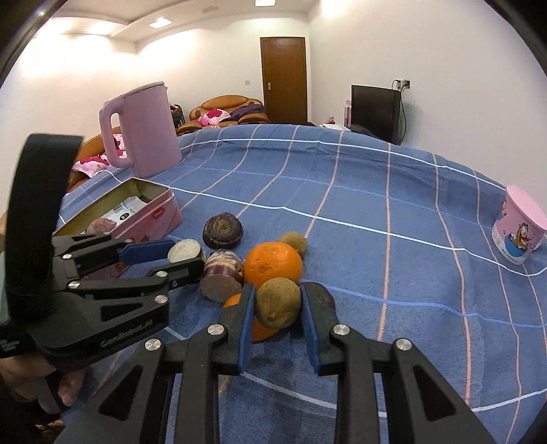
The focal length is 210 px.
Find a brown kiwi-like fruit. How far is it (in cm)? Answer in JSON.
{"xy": [279, 301], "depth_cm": 10.6}
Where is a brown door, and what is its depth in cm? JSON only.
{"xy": [283, 80], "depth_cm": 332.6}
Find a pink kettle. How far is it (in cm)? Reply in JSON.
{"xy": [142, 130], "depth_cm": 34.6}
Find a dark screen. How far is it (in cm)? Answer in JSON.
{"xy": [375, 108], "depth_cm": 133.5}
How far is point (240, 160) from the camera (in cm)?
38.9
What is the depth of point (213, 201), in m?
0.286
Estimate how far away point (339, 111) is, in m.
2.425
